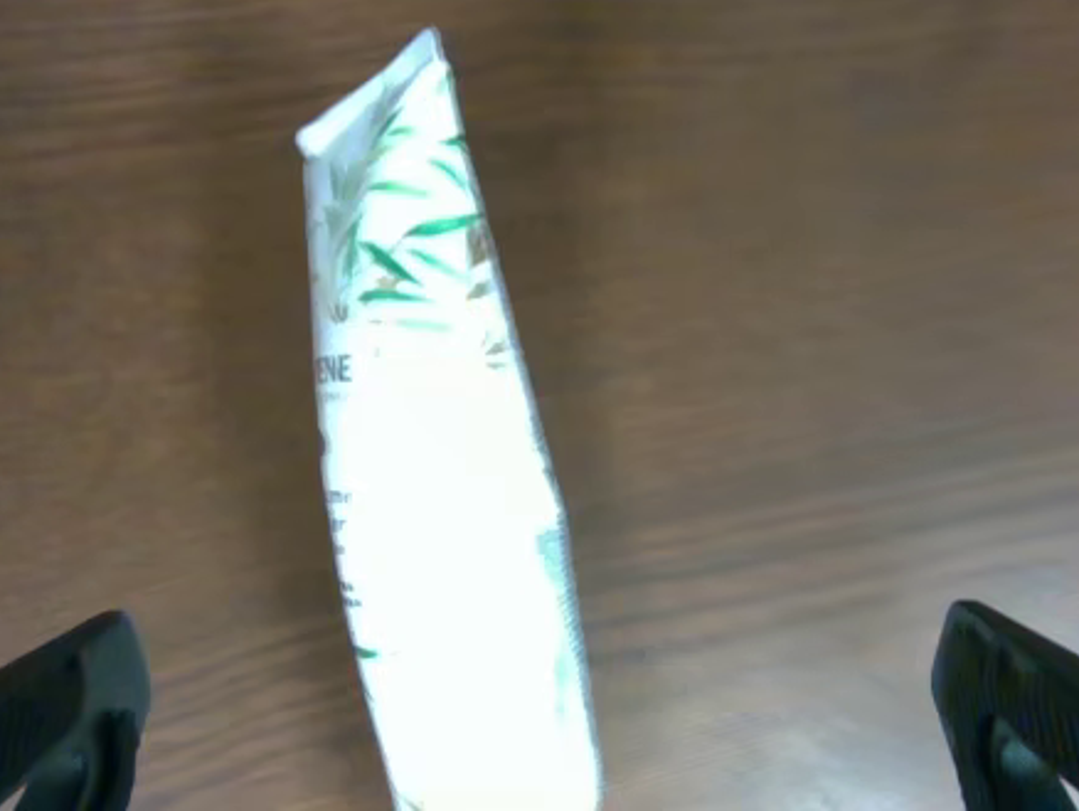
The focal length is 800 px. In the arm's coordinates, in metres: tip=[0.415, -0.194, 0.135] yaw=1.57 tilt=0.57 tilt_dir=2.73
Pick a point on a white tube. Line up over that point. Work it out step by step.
White tube: pixel (442, 499)
Going straight down, the gripper lands at: (444, 542)
Error right in the image ≈ -0.001 m
Error up in the image ≈ 0.010 m
Image right, in the arm's axes = (cos(yaw), sin(yaw)) = (cos(1.57), sin(1.57)) = (0.001, 1.000)
Image up, in the arm's axes = (-sin(yaw), cos(yaw)) = (-1.000, 0.001)
Move = error right × image right + error up × image up = -0.001 × (0.001, 1.000) + 0.010 × (-1.000, 0.001) = (-0.010, -0.001) m
New position = tip + move = (0.415, -0.194) + (-0.010, -0.001) = (0.405, -0.195) m
Length of the move = √((-0.010)² + (-0.001)²) = 0.010 m
Lined up before moving (within 0.02 m)? 0.010 < 0.02, so yes
